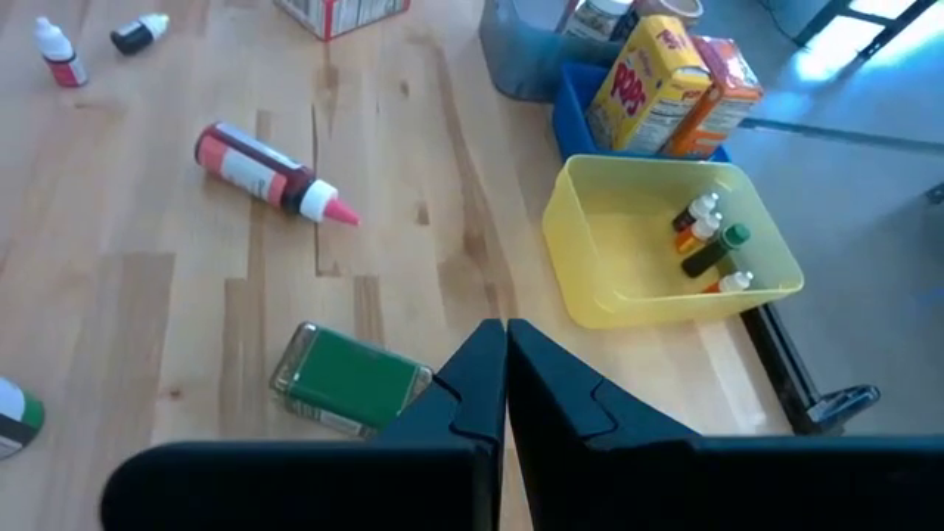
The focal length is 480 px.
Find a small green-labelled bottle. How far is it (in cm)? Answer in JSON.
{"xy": [735, 235], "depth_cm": 38.7}
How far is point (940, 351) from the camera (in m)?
1.741
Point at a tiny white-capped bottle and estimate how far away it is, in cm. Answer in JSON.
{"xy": [133, 37], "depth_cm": 37.2}
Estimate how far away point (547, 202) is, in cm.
42.9
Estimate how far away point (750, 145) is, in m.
2.081
